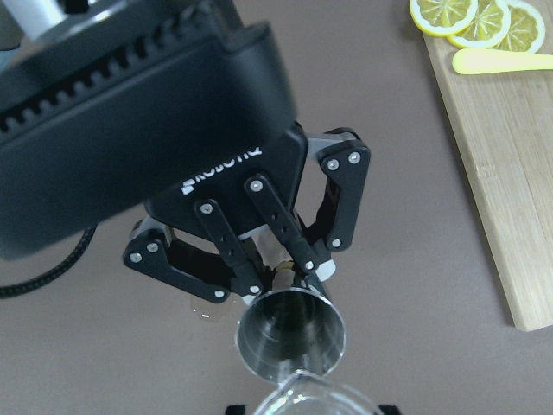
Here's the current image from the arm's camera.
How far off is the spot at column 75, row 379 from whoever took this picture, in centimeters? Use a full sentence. The spot at column 75, row 379 is at a depth of 37.1 centimetres.
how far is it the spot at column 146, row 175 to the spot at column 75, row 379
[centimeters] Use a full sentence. Measured in 3D, the distance from the spot at column 146, row 175 to the spot at column 75, row 379 is 36.5 centimetres.
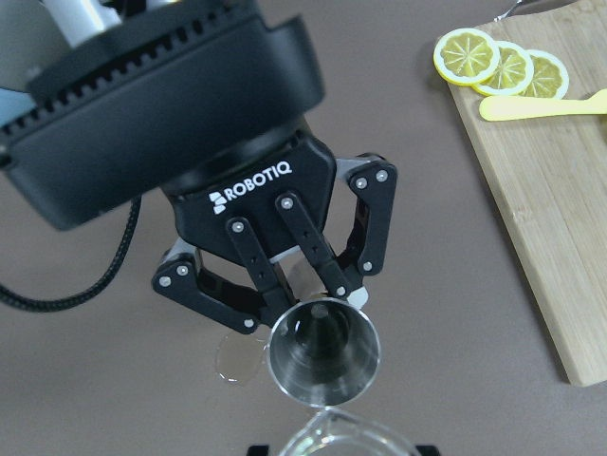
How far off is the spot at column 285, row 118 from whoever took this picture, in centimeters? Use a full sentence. The spot at column 285, row 118 is at a depth of 11.3 centimetres.
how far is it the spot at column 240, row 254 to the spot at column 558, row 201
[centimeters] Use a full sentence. Measured in 3D, the distance from the spot at column 240, row 254 to the spot at column 558, row 201 is 30.4 centimetres.
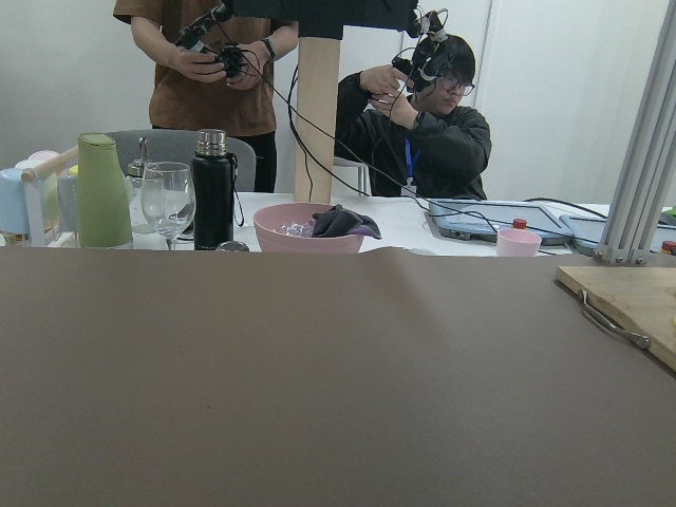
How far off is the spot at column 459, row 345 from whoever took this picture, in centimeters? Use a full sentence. The spot at column 459, row 345 is at a depth of 48.7 centimetres.
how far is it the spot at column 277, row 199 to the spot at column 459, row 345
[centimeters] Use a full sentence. Measured in 3D, the distance from the spot at column 277, row 199 to the spot at column 459, row 345 is 90.0 centimetres.
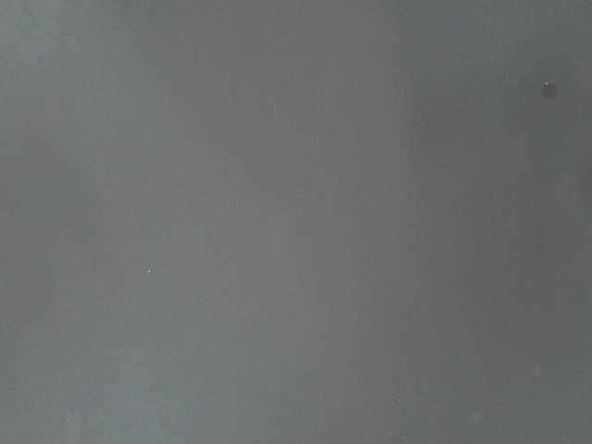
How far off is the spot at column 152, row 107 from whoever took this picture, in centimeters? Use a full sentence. The spot at column 152, row 107 is at a depth of 35.5 centimetres.
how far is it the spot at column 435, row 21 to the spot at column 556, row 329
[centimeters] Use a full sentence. Measured in 3D, the distance from the spot at column 435, row 21 to the spot at column 556, row 329 is 28.0 centimetres.
